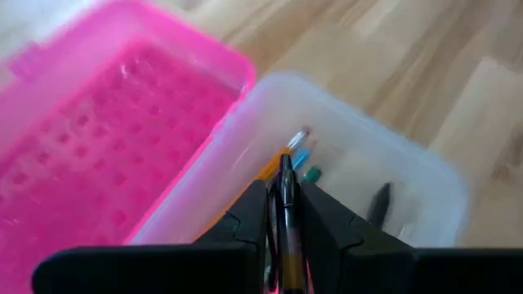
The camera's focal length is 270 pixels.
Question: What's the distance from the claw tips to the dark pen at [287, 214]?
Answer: 0.9 inches

